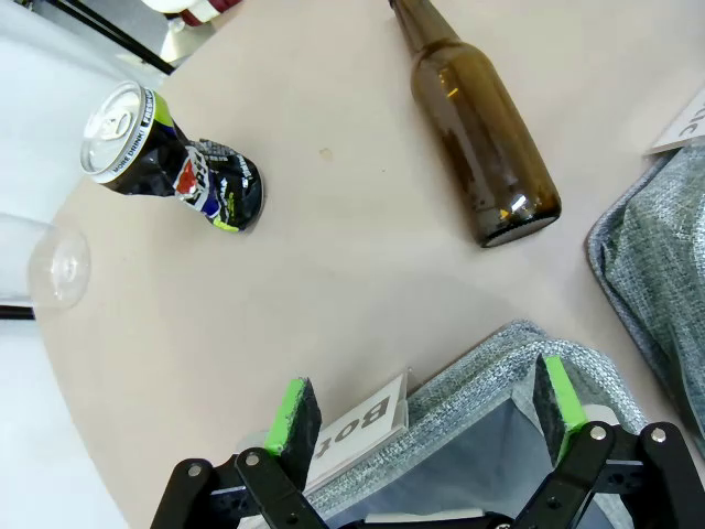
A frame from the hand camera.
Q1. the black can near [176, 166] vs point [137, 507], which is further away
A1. Point [137, 507], by depth.

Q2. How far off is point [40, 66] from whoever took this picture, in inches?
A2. Depth: 28.9 inches.

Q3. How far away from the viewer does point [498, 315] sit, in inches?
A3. 9.2 inches, roughly.

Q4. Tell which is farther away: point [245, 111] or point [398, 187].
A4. Point [245, 111] sits farther back.

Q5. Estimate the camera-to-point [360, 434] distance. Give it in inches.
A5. Approximately 7.5 inches.

